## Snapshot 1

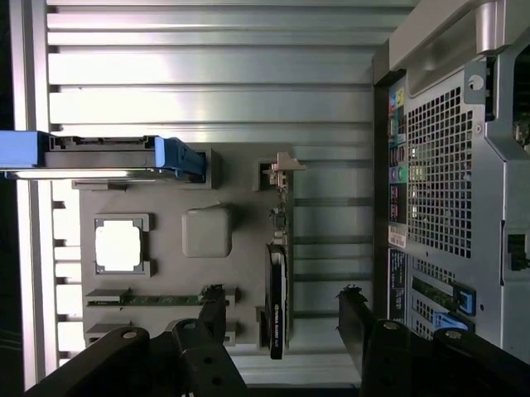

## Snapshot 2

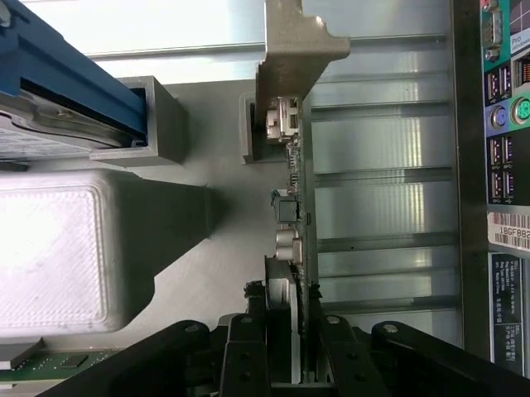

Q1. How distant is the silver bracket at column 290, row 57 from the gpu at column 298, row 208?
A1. Straight line: 6.4 centimeters.

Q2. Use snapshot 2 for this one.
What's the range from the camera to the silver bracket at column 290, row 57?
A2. Approximately 8.0 centimeters.

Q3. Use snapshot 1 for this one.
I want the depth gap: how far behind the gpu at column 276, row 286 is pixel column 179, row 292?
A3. Around 7.5 centimeters deeper.

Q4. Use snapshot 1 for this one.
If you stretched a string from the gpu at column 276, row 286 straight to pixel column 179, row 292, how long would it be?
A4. Around 12.5 centimeters, point to point.

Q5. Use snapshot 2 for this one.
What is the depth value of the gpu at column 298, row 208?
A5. Looks like 13.0 centimeters.

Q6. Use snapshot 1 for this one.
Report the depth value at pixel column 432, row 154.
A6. About 24.6 centimeters from the camera.

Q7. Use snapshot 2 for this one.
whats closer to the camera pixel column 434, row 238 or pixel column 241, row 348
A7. Should be pixel column 241, row 348.

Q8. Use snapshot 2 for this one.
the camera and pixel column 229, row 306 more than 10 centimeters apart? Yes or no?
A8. yes

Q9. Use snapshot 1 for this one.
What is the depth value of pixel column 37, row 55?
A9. 33.3 centimeters from the camera.

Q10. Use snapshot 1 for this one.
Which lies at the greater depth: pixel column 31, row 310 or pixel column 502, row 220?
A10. Pixel column 31, row 310 is more distant.

